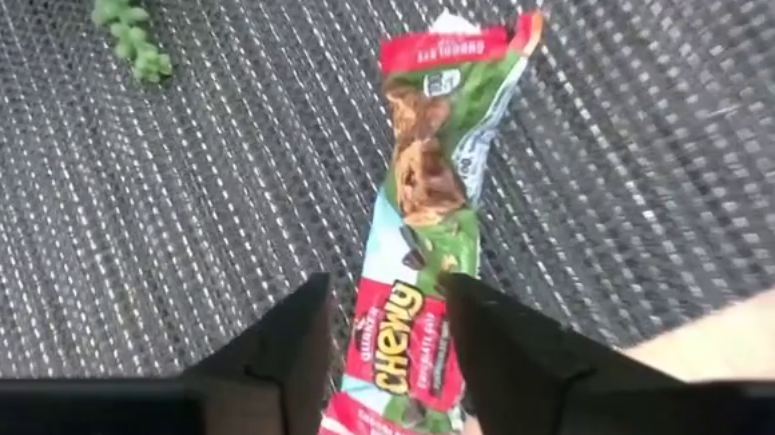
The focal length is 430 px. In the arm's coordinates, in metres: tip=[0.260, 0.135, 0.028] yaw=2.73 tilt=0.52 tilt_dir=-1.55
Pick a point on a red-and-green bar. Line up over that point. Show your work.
Red-and-green bar: pixel (417, 227)
Going straight down, the gripper lands at: (396, 286)
Gap right in the image ~ 0.006 m
Gap up in the image ~ 0.017 m
Image right, in the arm's axes = (cos(yaw), sin(yaw)) = (cos(2.73), sin(2.73)) = (-0.916, 0.400)
Image up, in the arm's axes = (-sin(yaw), cos(yaw)) = (-0.400, -0.916)
Move = gap right * image right + gap up * image up = 0.006 * (-0.916, 0.400) + 0.017 * (-0.400, -0.916) = (-0.012, -0.013) m
Goal = tip + move = (0.260, 0.135) + (-0.012, -0.013) = (0.248, 0.122) m
Length of the move = sqrt((-0.012)**2 + (-0.013)**2) = 0.018 m
Lined up before moving (within 0.02 m)? 0.018 < 0.02, so yes
